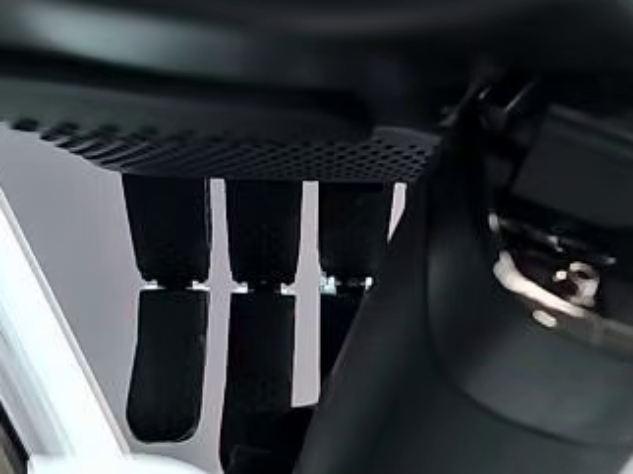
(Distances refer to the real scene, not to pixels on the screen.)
1. Distance of point (543, 284) relative to point (624, 89)?
Best guess: 2.4 centimetres.
2. Is point (632, 335) more than 4.8 centimetres from where the picture was taken?
Yes
3. distance from camera to point (474, 56)?
The camera is 6.8 centimetres from point (474, 56).
4. What's the camera depth reading for point (134, 81)?
The depth is 7.1 centimetres.
5. Would you say point (270, 34) sits under 14 centimetres away from the camera?
Yes
